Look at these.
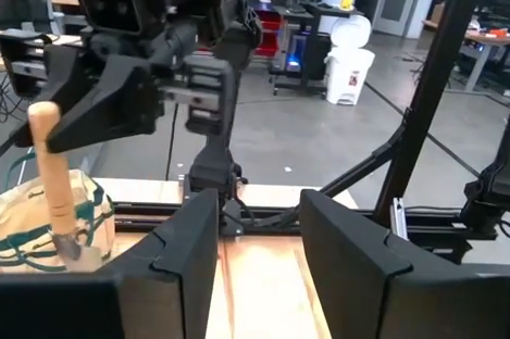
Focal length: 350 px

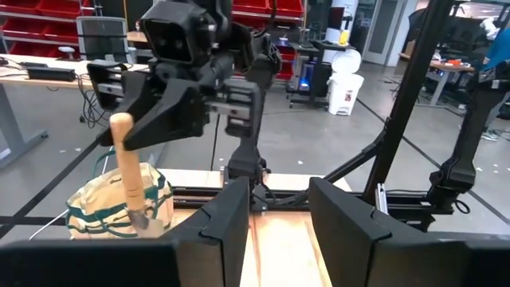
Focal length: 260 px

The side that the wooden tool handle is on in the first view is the left.
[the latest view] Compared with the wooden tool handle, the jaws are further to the right in the image.
